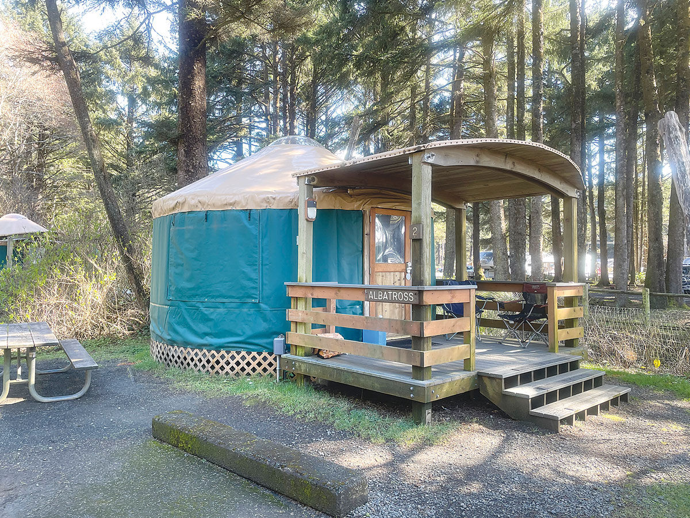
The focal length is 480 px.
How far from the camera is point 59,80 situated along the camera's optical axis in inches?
579

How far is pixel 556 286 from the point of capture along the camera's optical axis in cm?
506

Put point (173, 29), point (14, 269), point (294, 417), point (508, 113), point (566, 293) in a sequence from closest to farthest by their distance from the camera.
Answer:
point (294, 417), point (566, 293), point (14, 269), point (173, 29), point (508, 113)

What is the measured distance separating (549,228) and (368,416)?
22481 mm

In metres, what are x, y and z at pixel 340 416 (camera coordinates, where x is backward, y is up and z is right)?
(-4.17, -1.37, -0.04)

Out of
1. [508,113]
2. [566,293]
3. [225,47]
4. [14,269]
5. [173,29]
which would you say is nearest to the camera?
[566,293]

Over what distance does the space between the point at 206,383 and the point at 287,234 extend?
1.94 metres

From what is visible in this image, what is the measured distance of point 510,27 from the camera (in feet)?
30.5

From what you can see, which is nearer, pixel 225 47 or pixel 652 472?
pixel 652 472

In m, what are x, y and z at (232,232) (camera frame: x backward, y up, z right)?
(-5.83, 0.33, -1.37)

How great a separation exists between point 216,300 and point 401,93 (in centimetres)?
913

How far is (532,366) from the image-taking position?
4.56 m

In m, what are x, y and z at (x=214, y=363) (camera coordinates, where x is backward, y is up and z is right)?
(-5.82, -1.27, -1.58)

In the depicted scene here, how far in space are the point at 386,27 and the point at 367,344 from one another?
7.88m

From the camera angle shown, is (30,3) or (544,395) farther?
(30,3)

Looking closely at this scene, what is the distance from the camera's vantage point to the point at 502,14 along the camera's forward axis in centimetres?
829

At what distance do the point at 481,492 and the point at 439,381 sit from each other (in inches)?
46.6

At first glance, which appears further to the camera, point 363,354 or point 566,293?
point 566,293

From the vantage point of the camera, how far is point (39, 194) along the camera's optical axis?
15.7m

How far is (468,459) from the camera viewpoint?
3348mm

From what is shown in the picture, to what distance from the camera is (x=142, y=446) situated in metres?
3.54

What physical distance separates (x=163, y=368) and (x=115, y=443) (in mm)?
2637

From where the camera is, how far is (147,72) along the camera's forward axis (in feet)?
56.0
